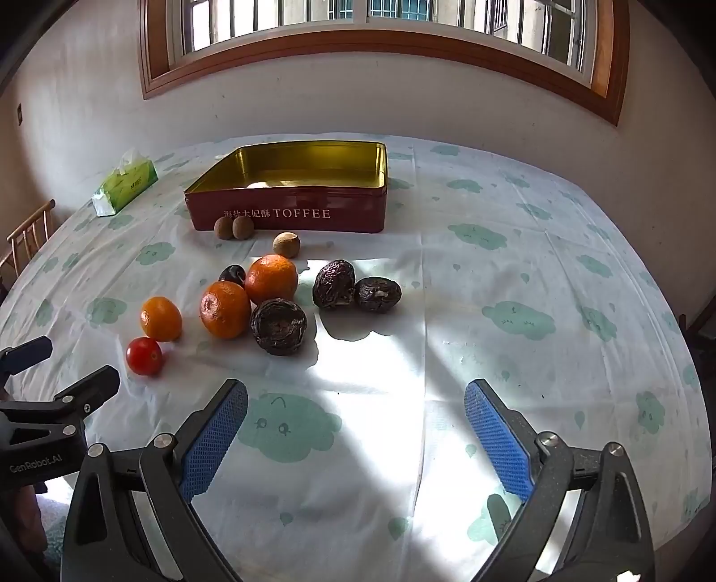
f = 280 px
Input: Please give distance of the surface at (370, 449) from the surface at (420, 373). Give it in cm.
Output: Around 6.1 cm
Input: how far away is the surface at (238, 451) from the camera in this shot
Give it in cm.
Output: Around 13.8 cm
Input: Estimate the distance that separates the surface at (454, 221) and the surface at (338, 104). Give it in cm.
Output: Around 54.4 cm
Input: Compute the depth of the surface at (454, 221) in camera coordinates. Give it in cm.
Output: Around 30.3 cm
Input: What's the 3D distance the surface at (238, 451) to the surface at (443, 84)? Give it in cm.
Output: Around 78.8 cm
Input: From this vantage point, how far off is the surface at (370, 449)? Give it in cm.
Output: Around 14.3 cm
Input: depth of the surface at (420, 373)
Give it in cm.
Output: Around 17.6 cm
Input: Work out how far the surface at (338, 104) is from the camera's viewpoint. Give it in cm.
Output: Around 59.1 cm
